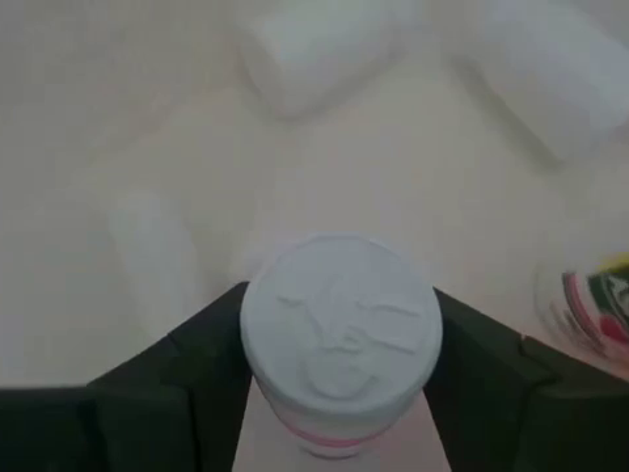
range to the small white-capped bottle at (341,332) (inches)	3
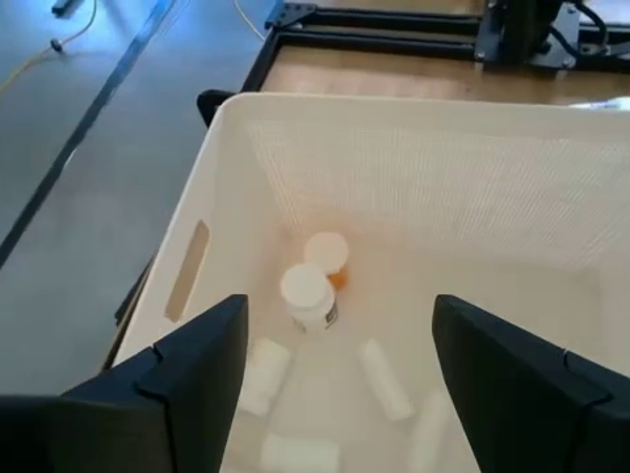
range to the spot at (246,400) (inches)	17
